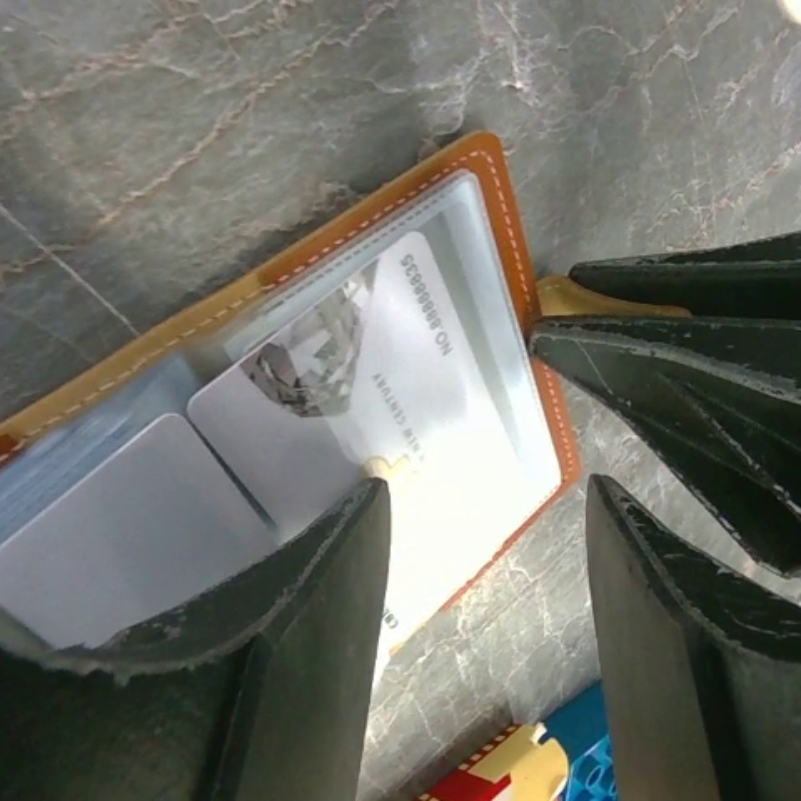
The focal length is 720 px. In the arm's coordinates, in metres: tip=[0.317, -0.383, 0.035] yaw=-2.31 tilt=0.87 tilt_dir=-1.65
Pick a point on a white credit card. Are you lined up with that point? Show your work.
White credit card: pixel (151, 533)
Going straight down, the gripper lands at: (434, 466)
Gap right in the image ~ -0.061 m
Gap up in the image ~ 0.012 m (as if seen from straight overhead; perspective puts the point's pixel below the landing spot)
Image right, in the arm's axes = (cos(yaw), sin(yaw)) = (cos(-2.31), sin(-2.31)) = (-0.674, -0.739)
Image up, in the arm's axes = (-sin(yaw), cos(yaw)) = (0.739, -0.674)
Move = gap right * image right + gap up * image up = -0.061 * (-0.674, -0.739) + 0.012 * (0.739, -0.674) = (0.050, 0.037) m
Goal = tip + move = (0.317, -0.383) + (0.050, 0.037) = (0.367, -0.346) m
Distance to move = sqrt(0.050**2 + 0.037**2) = 0.062 m
Lined up (within 0.02 m)? 0.062 >= 0.02, so no
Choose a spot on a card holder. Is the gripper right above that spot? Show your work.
Card holder: pixel (209, 334)
Going straight down, the gripper lands at: (434, 466)
Gap right in the image ~ -0.044 m
Gap up in the image ~ 0.040 m
Image right, in the arm's axes = (cos(yaw), sin(yaw)) = (cos(-2.31), sin(-2.31)) = (-0.674, -0.739)
Image up, in the arm's axes = (-sin(yaw), cos(yaw)) = (0.739, -0.674)
Move = gap right * image right + gap up * image up = -0.044 * (-0.674, -0.739) + 0.040 * (0.739, -0.674) = (0.059, 0.006) m
Goal = tip + move = (0.317, -0.383) + (0.059, 0.006) = (0.376, -0.377) m
Distance to move = sqrt(0.059**2 + 0.006**2) = 0.059 m
Lined up (within 0.02 m)? 0.059 >= 0.02, so no
